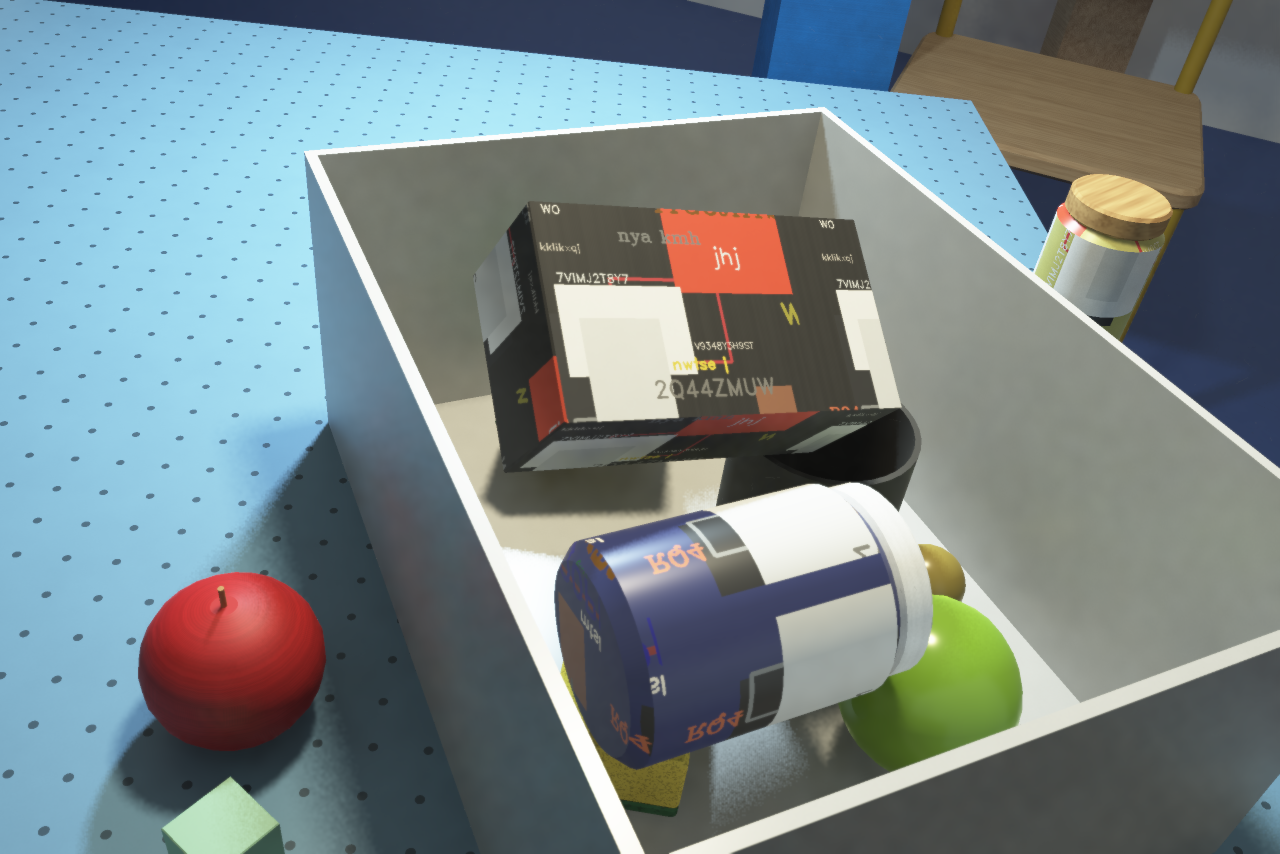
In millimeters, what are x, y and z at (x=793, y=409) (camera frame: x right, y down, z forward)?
(61, -7, 434)

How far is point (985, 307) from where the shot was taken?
0.547 meters

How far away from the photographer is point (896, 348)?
0.619 metres

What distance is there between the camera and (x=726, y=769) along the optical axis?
48.6 centimetres

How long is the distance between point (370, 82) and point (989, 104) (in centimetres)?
95.6

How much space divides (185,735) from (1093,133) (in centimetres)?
147.7

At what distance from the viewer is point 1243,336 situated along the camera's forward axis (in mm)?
2067

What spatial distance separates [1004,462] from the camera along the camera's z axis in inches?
21.84

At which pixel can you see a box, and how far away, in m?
(677, 336), 0.420 m

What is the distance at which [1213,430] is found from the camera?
0.439 metres

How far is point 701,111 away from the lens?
1048 mm

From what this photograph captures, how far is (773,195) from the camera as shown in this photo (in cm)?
66.8

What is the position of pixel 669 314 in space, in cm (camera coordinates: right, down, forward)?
(1.1, -4.3, 42.1)

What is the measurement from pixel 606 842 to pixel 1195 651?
1.011ft

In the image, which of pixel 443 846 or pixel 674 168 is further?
pixel 674 168

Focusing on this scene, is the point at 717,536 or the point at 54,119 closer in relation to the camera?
the point at 717,536

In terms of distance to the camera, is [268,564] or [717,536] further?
[268,564]

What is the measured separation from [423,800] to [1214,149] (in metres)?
2.901
